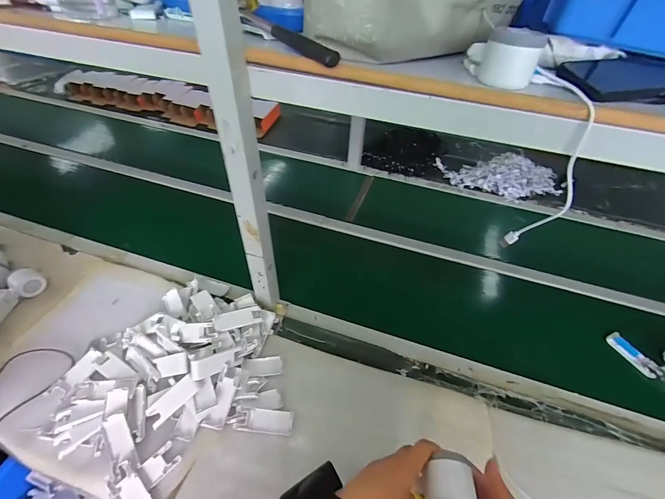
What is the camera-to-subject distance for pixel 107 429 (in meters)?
0.563

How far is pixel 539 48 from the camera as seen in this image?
349 mm

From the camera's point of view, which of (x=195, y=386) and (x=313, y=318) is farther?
(x=313, y=318)

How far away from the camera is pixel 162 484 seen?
0.528 meters

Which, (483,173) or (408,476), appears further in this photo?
(483,173)

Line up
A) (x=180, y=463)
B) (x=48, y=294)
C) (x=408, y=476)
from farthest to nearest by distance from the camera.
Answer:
(x=48, y=294)
(x=180, y=463)
(x=408, y=476)

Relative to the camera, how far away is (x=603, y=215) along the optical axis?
1.100 m

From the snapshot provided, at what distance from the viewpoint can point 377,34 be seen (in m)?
0.377

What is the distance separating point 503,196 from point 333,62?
3.140ft

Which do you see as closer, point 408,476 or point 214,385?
point 408,476

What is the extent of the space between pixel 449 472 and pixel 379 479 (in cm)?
8.3

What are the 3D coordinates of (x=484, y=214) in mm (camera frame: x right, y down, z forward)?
(535, -122, 1152)

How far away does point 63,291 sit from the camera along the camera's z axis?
0.811 m

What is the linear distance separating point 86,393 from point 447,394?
68.9cm

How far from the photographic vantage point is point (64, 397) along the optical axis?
605 millimetres

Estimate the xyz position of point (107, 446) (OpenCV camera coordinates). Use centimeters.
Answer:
(-38.1, 33.4, 55.4)

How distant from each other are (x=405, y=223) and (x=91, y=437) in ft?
3.370

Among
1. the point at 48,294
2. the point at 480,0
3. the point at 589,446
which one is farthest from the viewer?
the point at 48,294

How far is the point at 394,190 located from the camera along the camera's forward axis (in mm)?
1197

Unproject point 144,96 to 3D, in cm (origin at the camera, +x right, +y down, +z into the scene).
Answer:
(-86.2, -70.2, 149.8)

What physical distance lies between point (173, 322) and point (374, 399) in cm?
42.9

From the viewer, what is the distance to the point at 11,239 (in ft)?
2.926

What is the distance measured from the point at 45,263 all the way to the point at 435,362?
1.014 meters
